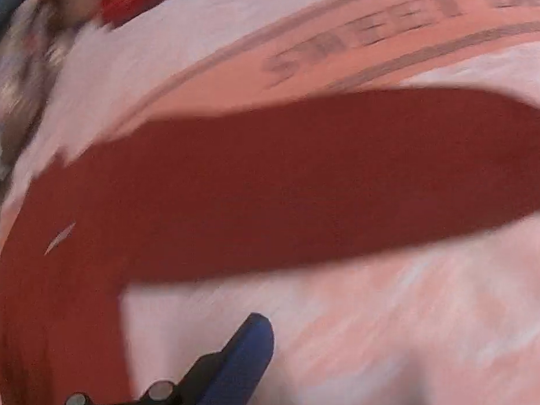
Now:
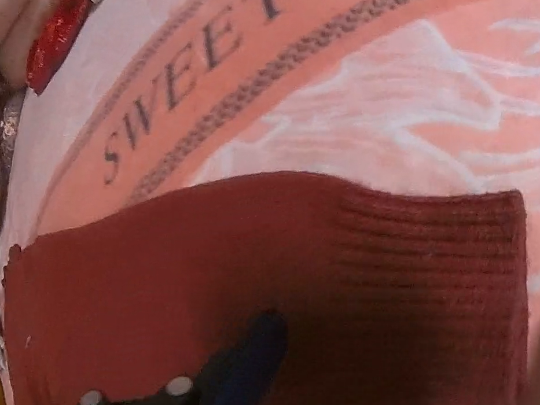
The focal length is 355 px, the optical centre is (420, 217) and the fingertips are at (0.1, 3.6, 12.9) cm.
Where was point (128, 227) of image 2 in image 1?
[324, 106]
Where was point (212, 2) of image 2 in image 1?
out of view
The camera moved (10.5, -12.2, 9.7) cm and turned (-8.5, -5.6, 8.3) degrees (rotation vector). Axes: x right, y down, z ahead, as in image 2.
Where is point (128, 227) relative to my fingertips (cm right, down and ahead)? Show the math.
In image 1: (324, 106)
Lens distortion: too large to triangulate
Estimated depth ≈ 14.2 cm
Right of the camera ≈ -15.6 cm
Down from the camera ≈ 0.5 cm
Offset = (right, down, depth) - fingertips = (-15.6, 0.5, 14.2) - (0.1, 3.6, 12.9) = (-15.7, -3.1, 1.3) cm
Between the fingers? no
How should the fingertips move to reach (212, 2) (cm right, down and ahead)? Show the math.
In image 1: out of view, so can't triangulate
Estimated depth ≈ 17.6 cm
Right of the camera ≈ -14.0 cm
Down from the camera ≈ -14.5 cm
Offset = (right, down, depth) - fingertips = (-14.0, -14.5, 17.6) - (0.1, 3.6, 12.9) = (-14.1, -18.1, 4.7) cm
Between the fingers? no
